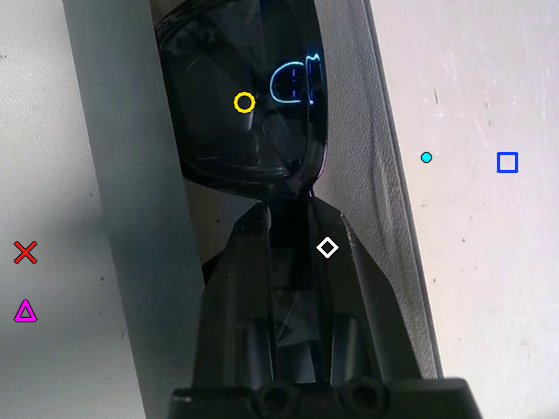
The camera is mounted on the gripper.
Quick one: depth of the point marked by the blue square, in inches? 9.8 in
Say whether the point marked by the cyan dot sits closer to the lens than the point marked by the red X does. No
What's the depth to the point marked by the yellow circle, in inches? 4.8 in
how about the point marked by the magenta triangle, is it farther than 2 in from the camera Yes
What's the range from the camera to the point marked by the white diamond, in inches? 4.1 in
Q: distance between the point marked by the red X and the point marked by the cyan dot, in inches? 7.2 in
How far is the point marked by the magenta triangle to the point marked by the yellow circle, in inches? 3.6 in
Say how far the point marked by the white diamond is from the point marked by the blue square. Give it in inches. 7.6 in
